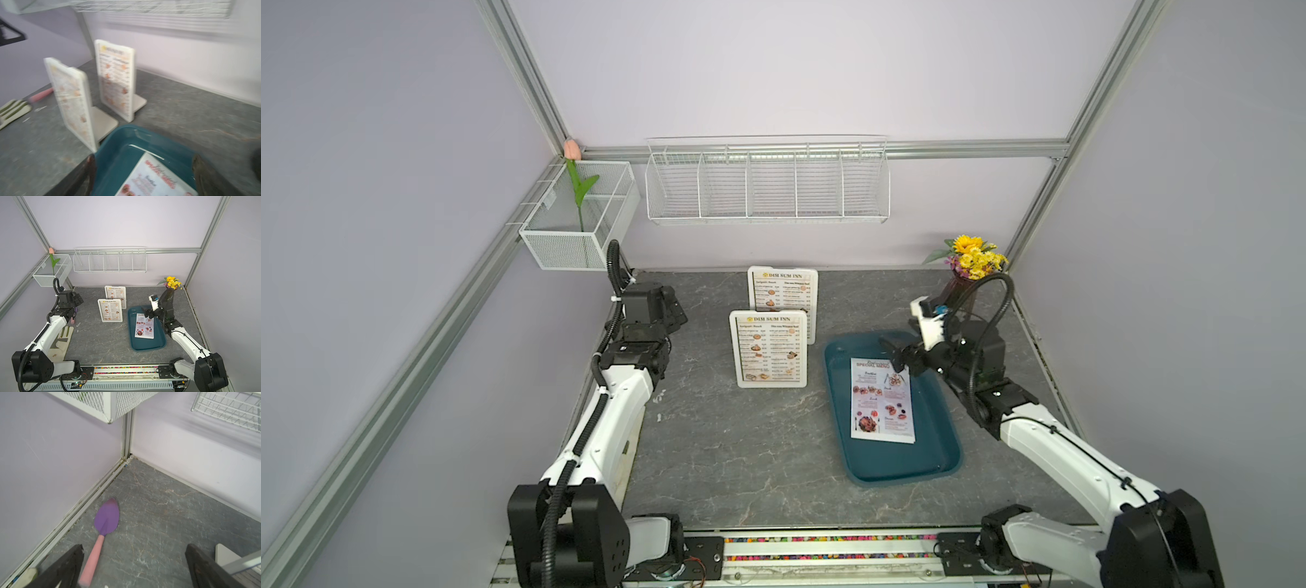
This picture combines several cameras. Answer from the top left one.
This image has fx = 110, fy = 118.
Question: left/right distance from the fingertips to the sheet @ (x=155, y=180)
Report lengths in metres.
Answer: right 0.028

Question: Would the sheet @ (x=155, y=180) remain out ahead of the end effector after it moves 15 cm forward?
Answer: no

